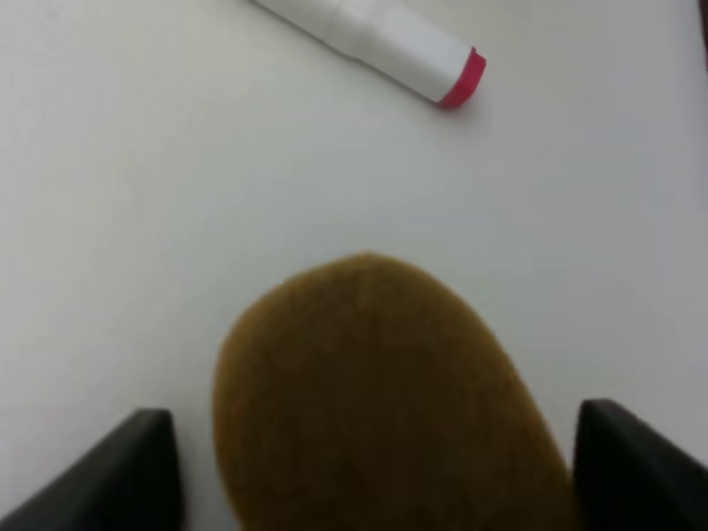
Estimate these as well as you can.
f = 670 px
Okay, how far behind the spot at (x=471, y=385) does the spot at (x=198, y=51) sit (m)? Close to 0.025 meters.
Camera-wise, the spot at (x=652, y=483) or the spot at (x=190, y=211), which is closer? The spot at (x=652, y=483) is nearer.
Please tell me the depth of the spot at (x=572, y=200) as seen from the camera. Report lengths in m. It's roughly 0.175 meters from the lens.
